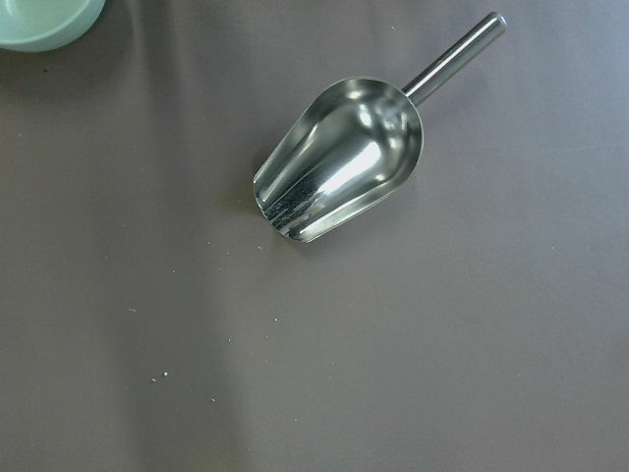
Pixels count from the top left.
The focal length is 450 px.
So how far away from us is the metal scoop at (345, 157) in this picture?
14.5 inches
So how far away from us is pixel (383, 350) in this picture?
15.5 inches
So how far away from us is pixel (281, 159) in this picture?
14.5 inches
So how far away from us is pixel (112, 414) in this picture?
14.9 inches
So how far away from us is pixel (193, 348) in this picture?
15.2 inches
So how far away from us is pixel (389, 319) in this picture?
15.6 inches
